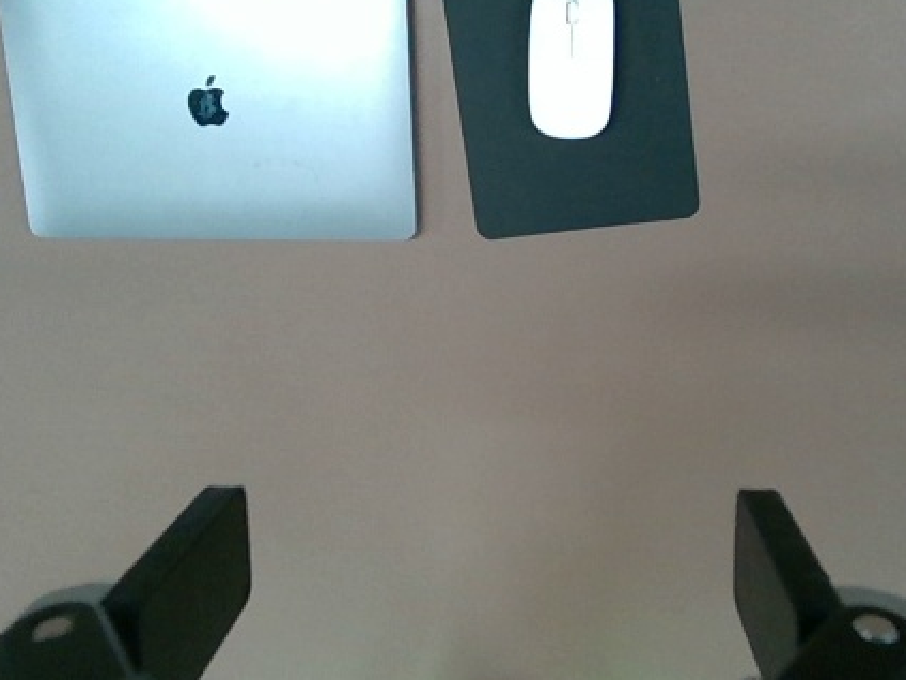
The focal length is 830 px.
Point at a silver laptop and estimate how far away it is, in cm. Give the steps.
Position in the image: (206, 90)
Endpoints: (14, 100), (409, 89)
Size in the image = sqrt((409 - 14)^2 + (100 - 89)^2) = 395 px
Real size: about 30.0 cm
Distance from the camera = focal length * real size / size in the image = 830 * 30.0 / 395 = 63.0 cm
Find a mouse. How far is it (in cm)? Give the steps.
Position in the image: (571, 39)
Endpoints: (528, 55), (614, 55)
Size in the image = 614 - 528 = 86 px
Real size: about 5.9 cm
Distance from the camera = focal length * real size / size in the image = 830 * 5.9 / 86 = 56.9 cm
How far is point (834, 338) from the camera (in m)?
0.614
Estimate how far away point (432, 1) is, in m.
0.585
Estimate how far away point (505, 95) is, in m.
0.594
